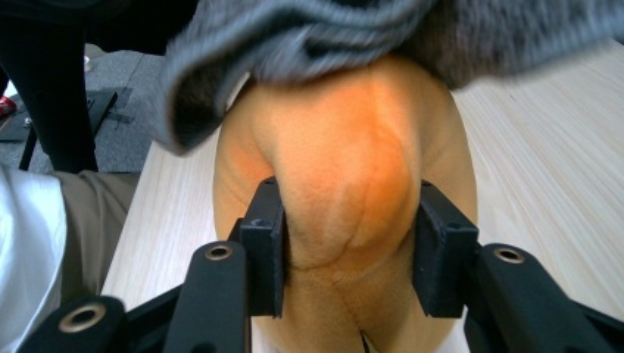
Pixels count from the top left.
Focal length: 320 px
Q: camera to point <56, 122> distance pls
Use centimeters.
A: About 40.8 cm
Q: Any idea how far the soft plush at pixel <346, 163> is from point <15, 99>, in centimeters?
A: About 166.3 cm
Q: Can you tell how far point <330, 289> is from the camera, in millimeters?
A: About 80 mm
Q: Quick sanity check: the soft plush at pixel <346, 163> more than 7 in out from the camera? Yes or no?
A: No
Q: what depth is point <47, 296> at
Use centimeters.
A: About 23.7 cm
